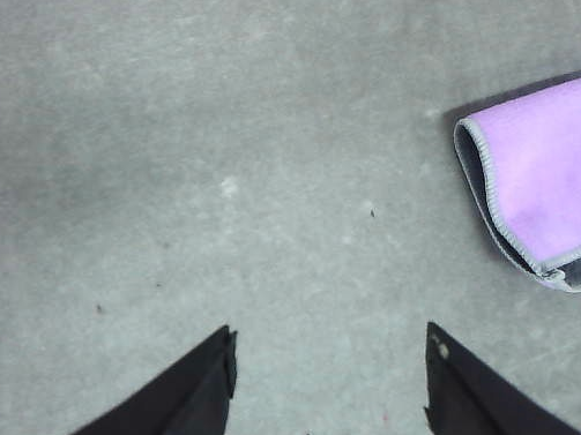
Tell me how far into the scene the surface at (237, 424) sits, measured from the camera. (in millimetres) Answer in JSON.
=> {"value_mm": 274}
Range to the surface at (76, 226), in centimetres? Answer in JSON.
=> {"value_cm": 26.5}
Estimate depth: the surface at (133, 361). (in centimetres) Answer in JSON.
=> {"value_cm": 26.6}
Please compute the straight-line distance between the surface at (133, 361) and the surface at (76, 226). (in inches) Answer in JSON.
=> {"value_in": 2.8}
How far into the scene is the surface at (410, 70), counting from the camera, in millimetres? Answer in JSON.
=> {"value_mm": 304}
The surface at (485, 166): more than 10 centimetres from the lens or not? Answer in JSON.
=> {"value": true}
